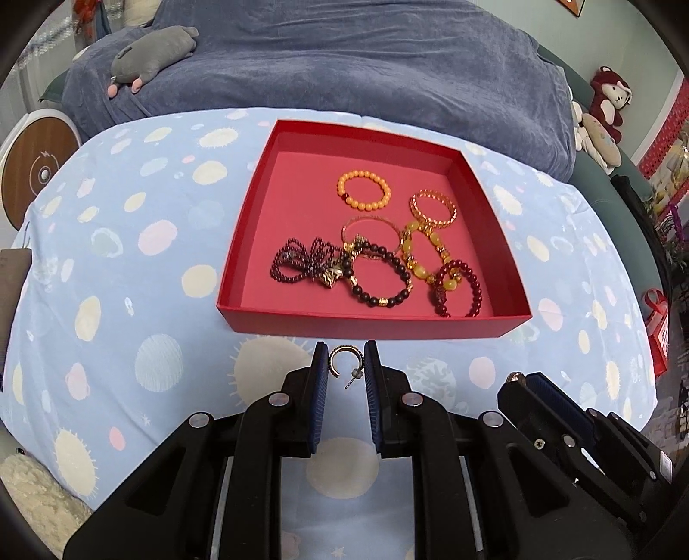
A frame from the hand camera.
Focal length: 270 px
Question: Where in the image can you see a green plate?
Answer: not in view

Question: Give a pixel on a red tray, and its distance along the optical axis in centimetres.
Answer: [370, 323], 17.4 cm

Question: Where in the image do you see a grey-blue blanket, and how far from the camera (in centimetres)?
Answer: [344, 64], 69.3 cm

